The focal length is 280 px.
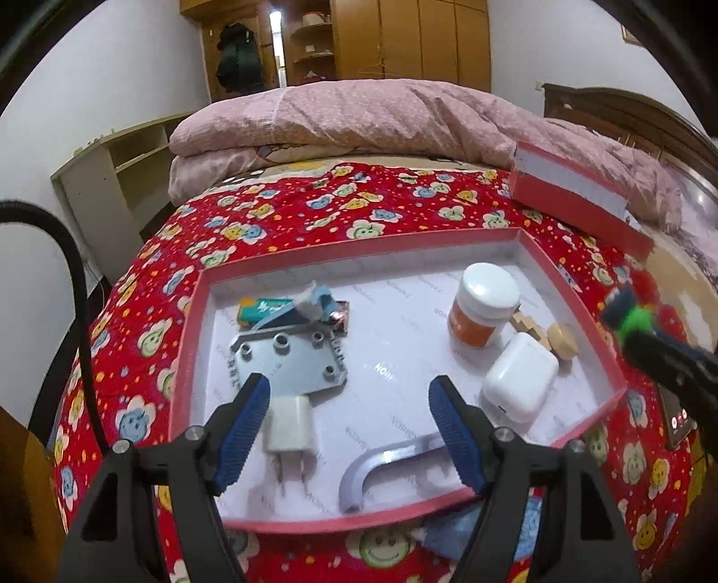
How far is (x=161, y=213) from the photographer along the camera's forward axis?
1573 millimetres

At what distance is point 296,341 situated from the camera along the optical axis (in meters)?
0.168

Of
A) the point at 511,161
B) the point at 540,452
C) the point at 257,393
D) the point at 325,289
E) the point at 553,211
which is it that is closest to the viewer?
the point at 540,452

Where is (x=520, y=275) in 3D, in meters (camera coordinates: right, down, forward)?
(0.159, -0.029, 0.217)

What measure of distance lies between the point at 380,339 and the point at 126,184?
1.520 metres

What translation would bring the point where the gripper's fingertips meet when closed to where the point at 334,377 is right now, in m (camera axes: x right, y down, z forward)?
(-0.007, 0.008, 0.030)

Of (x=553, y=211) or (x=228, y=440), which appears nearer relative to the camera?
(x=228, y=440)

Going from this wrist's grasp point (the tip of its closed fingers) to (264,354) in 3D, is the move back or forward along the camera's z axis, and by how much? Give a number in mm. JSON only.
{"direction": "forward", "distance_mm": 27}

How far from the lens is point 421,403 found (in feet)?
0.495

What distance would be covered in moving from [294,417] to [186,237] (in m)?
0.318

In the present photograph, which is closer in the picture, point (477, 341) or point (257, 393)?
point (257, 393)

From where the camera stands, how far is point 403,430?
0.463 ft

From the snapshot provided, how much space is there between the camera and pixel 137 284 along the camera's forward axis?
24.6 centimetres

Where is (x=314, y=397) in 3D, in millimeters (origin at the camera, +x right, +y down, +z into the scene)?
(-20, 54, 156)

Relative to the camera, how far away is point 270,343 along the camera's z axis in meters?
0.163

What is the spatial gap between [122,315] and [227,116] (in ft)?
1.902

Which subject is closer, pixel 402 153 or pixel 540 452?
pixel 540 452

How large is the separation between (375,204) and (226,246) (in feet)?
0.623

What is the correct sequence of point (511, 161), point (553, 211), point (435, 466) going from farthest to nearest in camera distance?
point (511, 161)
point (553, 211)
point (435, 466)

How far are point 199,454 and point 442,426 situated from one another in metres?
0.090

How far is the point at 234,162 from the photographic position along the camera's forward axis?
56.6cm

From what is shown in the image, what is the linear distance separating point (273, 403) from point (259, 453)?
3.7 centimetres

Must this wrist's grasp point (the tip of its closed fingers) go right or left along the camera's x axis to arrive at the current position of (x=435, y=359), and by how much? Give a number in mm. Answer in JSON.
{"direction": "right", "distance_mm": 57}

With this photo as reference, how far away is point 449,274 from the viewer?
0.218 m

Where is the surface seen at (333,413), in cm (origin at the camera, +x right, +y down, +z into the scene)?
(-0.8, 6.1, 15.0)

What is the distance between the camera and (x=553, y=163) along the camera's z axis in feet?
1.183

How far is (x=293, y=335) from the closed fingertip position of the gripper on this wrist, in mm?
55
